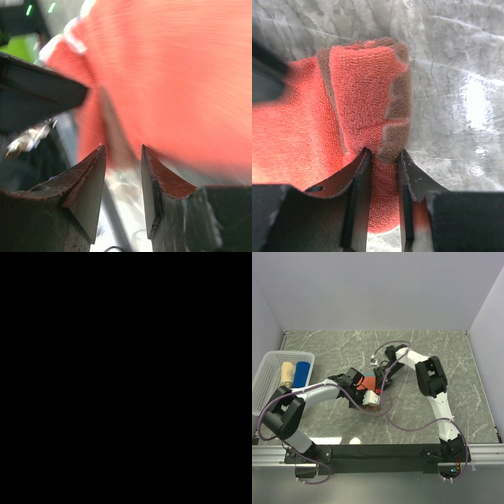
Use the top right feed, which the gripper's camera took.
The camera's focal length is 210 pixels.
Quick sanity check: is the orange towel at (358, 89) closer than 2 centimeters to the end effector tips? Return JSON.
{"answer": false}

